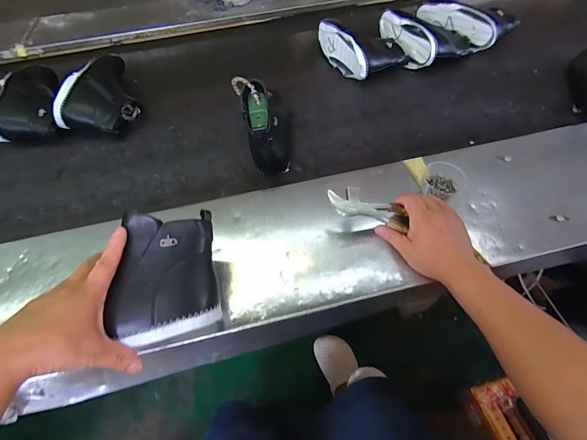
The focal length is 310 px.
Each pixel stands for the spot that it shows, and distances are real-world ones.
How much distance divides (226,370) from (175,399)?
17.8 cm

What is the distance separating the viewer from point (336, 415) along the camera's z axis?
0.529 m

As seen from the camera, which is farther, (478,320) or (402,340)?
(402,340)

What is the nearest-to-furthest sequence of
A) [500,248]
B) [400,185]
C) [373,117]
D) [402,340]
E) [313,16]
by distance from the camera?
[500,248] → [400,185] → [373,117] → [313,16] → [402,340]

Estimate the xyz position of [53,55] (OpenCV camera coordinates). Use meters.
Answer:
(-0.704, -0.483, 0.912)

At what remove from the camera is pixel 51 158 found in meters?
0.663

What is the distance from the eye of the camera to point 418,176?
528mm

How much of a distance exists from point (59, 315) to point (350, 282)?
33.5cm

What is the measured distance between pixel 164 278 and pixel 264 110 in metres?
0.328

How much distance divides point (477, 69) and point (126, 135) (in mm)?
855

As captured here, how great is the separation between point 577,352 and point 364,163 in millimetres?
411

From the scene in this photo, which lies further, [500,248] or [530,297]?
[530,297]

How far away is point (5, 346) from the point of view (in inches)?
10.62

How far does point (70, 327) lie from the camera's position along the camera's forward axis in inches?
12.00

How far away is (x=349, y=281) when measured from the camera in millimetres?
434

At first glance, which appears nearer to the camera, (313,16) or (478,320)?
(478,320)

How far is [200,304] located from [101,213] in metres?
0.344

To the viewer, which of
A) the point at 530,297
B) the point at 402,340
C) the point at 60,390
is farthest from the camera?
the point at 402,340

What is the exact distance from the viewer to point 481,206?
1.638ft

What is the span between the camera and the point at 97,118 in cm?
66.8

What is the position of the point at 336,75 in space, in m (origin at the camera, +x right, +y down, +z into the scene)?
(0.110, -0.368, 0.790)

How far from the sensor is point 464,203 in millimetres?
494

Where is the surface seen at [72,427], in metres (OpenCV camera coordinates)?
(-0.660, 0.620, 0.930)
